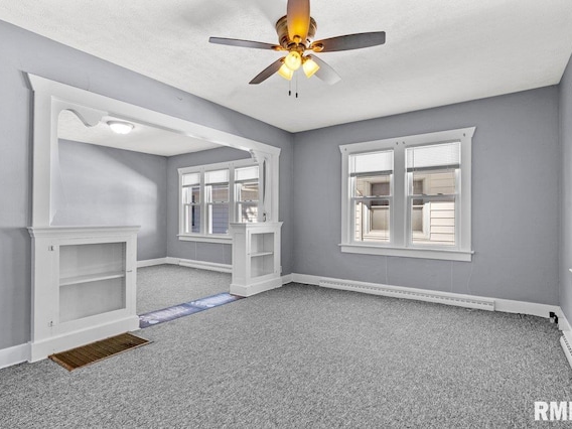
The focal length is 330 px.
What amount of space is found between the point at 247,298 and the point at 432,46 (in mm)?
3834

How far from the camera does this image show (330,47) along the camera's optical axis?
2.39m

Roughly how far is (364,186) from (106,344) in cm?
408

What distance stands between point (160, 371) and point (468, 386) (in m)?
2.27

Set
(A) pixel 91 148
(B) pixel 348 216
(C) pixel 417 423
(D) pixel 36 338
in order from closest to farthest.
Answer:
(C) pixel 417 423 < (D) pixel 36 338 < (B) pixel 348 216 < (A) pixel 91 148

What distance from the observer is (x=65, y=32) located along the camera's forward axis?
288 centimetres

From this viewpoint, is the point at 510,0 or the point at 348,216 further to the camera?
the point at 348,216

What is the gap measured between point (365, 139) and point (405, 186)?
3.38 feet

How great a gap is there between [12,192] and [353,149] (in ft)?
14.2

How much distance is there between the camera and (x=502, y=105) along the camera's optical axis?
4.10 meters

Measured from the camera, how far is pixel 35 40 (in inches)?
114

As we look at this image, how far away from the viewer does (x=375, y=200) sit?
5.18m

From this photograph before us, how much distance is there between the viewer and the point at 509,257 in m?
4.06

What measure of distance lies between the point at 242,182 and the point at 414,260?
396cm

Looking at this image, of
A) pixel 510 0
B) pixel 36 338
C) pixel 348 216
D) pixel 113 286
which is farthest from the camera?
pixel 348 216

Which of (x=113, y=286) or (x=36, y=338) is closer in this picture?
(x=36, y=338)

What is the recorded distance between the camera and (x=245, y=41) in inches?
93.9

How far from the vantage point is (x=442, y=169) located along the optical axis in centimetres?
457

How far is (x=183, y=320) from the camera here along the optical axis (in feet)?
12.4

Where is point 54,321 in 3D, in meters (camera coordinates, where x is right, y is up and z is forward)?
(-2.01, -0.93, 2.90)

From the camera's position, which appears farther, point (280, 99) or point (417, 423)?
point (280, 99)

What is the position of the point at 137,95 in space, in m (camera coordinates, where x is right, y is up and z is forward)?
(-1.62, 1.31, 3.63)

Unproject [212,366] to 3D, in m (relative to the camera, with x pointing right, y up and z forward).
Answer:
(-0.58, -1.21, 2.63)
